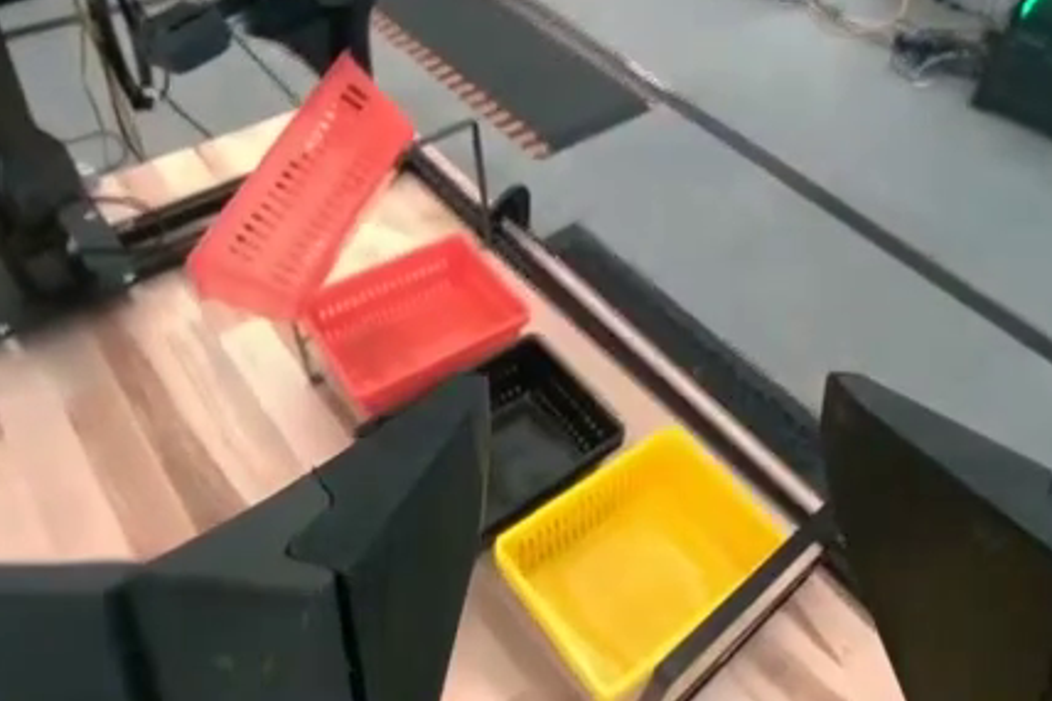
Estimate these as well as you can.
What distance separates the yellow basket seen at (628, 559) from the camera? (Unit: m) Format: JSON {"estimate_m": 0.552}
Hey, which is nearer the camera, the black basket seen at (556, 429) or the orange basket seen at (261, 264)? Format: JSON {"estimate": "orange basket"}
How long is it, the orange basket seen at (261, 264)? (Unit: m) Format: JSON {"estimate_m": 0.150}
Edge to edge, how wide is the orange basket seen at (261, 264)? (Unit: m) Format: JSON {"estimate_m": 0.063}
